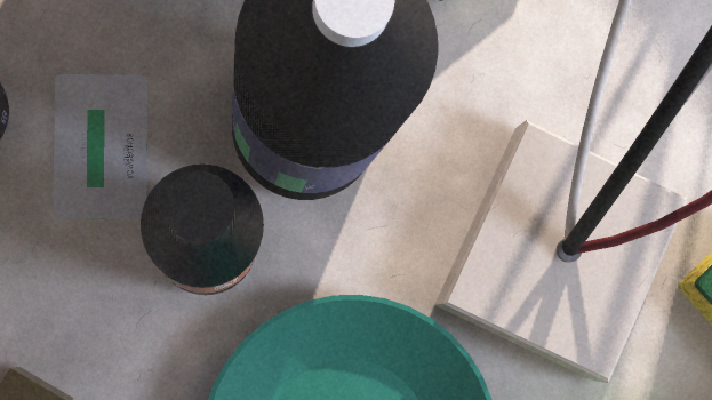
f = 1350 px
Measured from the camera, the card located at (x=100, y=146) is 80 cm away.
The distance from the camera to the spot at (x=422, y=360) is 79 cm.
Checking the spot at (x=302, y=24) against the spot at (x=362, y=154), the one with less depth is the spot at (x=302, y=24).
